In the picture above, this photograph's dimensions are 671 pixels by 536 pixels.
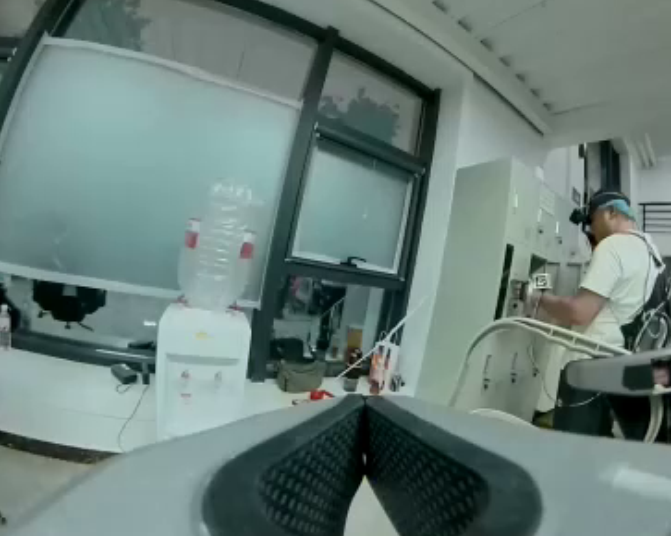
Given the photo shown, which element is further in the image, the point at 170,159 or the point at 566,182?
the point at 566,182

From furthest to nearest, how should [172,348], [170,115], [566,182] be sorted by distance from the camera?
[566,182]
[170,115]
[172,348]

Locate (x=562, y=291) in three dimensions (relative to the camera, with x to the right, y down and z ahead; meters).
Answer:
(1.422, 0.157, 1.423)

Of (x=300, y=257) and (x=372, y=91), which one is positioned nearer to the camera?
(x=300, y=257)

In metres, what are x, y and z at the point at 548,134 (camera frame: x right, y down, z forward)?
(2.200, -1.408, 2.245)

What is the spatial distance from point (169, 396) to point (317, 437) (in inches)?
39.91

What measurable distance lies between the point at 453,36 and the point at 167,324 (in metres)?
2.406

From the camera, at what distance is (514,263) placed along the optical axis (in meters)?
1.348

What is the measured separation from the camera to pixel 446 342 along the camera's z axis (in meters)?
1.536

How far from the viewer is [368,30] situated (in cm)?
148.0

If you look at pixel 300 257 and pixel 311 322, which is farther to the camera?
pixel 311 322

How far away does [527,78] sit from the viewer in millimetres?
1833

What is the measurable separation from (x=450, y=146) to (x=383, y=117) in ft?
1.743

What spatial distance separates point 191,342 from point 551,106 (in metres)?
3.422

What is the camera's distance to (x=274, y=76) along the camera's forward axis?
1.483 meters

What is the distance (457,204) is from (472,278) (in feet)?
1.655

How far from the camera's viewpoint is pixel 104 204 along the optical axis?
1.174 m

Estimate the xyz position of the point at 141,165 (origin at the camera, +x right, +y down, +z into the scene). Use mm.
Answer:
(-999, -513, 1233)

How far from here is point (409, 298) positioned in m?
1.903

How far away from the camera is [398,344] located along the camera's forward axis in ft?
6.114

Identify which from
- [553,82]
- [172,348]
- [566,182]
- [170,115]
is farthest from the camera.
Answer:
[566,182]

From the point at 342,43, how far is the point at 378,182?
102.2 cm

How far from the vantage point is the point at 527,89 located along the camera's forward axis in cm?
195.3
